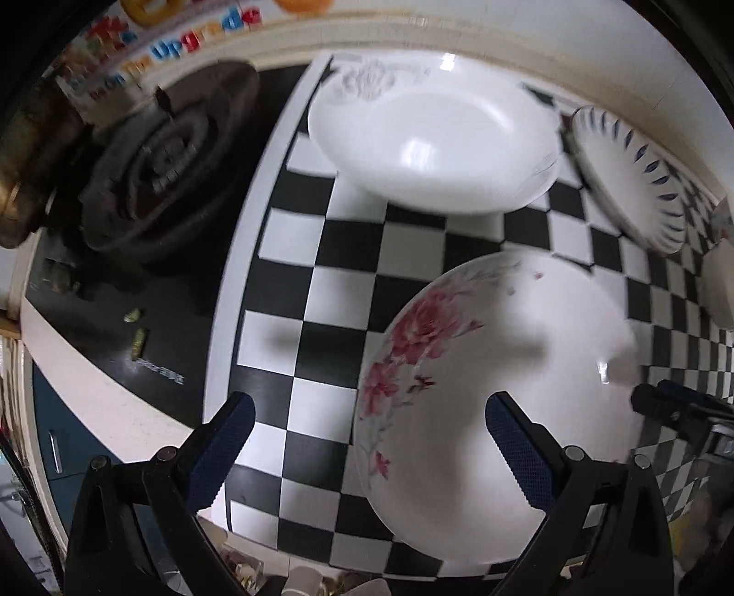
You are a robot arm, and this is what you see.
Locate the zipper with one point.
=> Not found
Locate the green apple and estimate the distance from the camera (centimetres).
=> Not visible
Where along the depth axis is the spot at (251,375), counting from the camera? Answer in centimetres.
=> 18.3
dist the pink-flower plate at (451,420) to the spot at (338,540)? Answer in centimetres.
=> 12.6
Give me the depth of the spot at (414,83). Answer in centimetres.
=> 22.3
